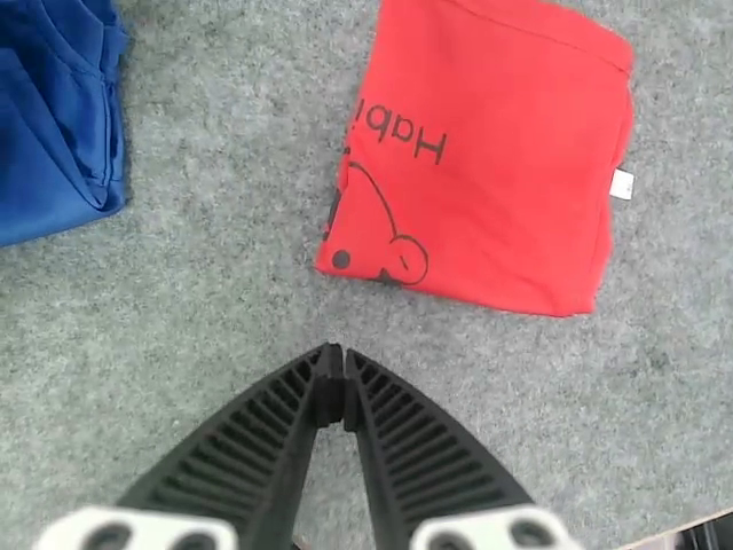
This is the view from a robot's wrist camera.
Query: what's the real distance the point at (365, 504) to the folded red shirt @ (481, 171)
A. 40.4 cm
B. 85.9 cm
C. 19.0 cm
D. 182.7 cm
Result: C
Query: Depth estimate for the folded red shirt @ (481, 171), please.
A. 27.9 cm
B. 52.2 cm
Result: A
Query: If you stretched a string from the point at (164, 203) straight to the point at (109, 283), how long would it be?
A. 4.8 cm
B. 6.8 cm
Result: A
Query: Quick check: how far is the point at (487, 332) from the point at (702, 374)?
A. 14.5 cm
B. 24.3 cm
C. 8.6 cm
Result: A
